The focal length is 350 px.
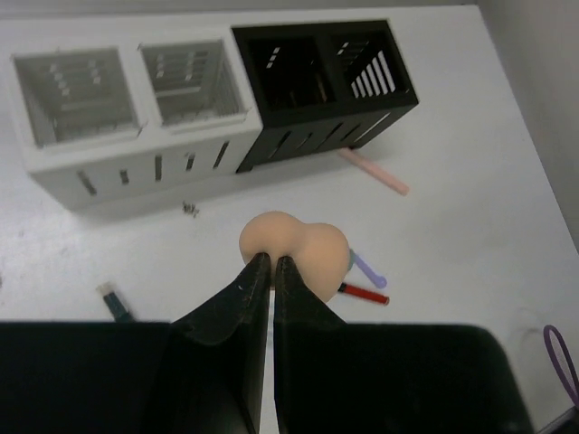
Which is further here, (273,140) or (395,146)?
(395,146)

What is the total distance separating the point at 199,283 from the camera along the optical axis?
39.6cm

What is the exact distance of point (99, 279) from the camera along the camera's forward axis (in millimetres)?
364

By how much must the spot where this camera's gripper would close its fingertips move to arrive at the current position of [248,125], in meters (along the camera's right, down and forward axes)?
(-0.028, -0.103, 0.165)

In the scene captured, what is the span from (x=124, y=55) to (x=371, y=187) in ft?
1.118

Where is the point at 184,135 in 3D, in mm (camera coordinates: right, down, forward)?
(-85, -73, 294)

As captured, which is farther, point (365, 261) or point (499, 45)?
point (499, 45)

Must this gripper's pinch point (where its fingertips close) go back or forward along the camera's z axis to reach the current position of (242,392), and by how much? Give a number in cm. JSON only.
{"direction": "back", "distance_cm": 8.9}

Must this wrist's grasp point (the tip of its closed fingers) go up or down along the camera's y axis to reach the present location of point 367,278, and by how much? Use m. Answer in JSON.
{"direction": "down", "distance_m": 0.057}

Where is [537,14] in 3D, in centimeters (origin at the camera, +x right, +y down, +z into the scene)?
(45.5, -37.4, 63.1)

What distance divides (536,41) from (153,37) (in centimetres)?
69.3

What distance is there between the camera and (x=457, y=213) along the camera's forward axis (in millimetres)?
540

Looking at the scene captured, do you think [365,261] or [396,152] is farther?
[396,152]

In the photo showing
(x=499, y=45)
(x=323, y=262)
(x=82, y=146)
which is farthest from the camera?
(x=499, y=45)

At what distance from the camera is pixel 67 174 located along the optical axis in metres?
0.273

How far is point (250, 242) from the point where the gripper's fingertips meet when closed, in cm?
1.4

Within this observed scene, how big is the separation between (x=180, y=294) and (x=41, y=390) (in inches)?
14.75

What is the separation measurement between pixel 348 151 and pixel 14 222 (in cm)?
39.7

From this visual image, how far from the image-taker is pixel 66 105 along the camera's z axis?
33.8 cm

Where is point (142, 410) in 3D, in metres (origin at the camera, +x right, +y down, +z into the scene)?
(-0.012, 0.016, 0.030)

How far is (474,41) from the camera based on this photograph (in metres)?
0.640

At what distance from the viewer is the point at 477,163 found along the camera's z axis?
1.894ft

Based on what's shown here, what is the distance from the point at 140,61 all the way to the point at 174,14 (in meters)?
0.214

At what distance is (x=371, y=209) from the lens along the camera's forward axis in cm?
49.1

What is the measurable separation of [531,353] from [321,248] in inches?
21.78

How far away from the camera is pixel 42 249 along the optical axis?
1.158 feet

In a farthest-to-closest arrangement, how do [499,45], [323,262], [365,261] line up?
[499,45]
[365,261]
[323,262]
